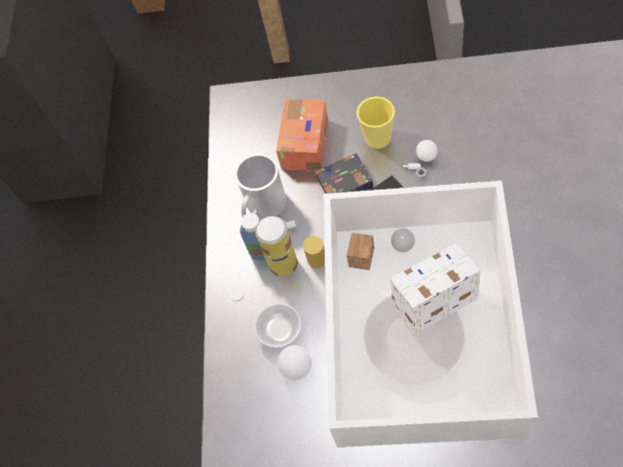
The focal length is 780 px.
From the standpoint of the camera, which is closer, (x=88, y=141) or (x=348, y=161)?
(x=348, y=161)

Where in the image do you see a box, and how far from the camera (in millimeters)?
(302,135), 1454 millimeters

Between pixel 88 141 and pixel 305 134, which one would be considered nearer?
pixel 305 134

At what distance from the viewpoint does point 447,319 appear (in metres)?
1.294

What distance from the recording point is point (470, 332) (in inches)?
50.86

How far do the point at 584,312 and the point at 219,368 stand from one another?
622 millimetres

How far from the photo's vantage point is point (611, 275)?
1310 millimetres

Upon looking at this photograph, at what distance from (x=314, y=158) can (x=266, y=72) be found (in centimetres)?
147.9

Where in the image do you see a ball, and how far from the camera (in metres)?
(294, 363), 1.252 metres

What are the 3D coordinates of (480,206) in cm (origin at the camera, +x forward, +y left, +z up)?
(134.2, -29.4, 4.7)

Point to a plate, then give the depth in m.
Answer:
[410,348], 1.288 m

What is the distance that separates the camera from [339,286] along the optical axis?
1.363 m

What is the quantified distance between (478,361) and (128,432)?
133.1 centimetres

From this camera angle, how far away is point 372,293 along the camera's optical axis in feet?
4.425

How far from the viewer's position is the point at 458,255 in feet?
4.099

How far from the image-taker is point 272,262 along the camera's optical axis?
1.338 meters

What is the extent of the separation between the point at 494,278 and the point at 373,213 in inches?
9.37

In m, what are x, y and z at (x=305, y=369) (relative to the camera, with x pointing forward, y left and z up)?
(1.259, 0.010, -0.220)

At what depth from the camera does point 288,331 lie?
1334 mm

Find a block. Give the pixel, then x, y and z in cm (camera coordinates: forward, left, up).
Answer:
(360, 251), at (133.7, -8.5, -3.1)

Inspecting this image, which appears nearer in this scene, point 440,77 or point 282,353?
point 282,353
